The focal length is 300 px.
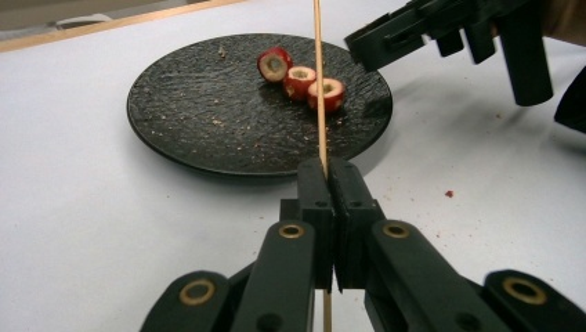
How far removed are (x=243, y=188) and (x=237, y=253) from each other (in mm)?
47

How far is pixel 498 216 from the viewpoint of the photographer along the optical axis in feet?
0.625

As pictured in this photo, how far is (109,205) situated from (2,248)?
2.10 inches

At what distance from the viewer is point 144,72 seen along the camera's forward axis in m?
0.251

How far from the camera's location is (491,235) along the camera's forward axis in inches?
7.10

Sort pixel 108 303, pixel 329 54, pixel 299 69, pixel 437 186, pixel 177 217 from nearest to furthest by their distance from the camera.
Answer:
pixel 108 303, pixel 177 217, pixel 437 186, pixel 299 69, pixel 329 54

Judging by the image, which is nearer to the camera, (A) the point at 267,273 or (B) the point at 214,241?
(A) the point at 267,273

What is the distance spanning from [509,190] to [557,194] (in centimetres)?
3.3

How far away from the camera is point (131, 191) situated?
0.630ft

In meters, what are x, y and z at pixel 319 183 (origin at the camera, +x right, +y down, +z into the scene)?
(0.008, 0.005, 0.091)

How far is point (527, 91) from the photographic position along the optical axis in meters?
0.235

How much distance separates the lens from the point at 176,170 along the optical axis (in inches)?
8.13

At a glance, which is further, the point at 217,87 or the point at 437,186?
the point at 217,87

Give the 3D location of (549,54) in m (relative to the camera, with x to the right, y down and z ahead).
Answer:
(0.314, -0.137, 0.366)

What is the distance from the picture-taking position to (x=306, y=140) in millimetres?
218

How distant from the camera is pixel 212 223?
0.178 m

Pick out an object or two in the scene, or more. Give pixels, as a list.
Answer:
- thin wooden stick (318,76)

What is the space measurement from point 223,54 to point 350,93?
0.133 meters
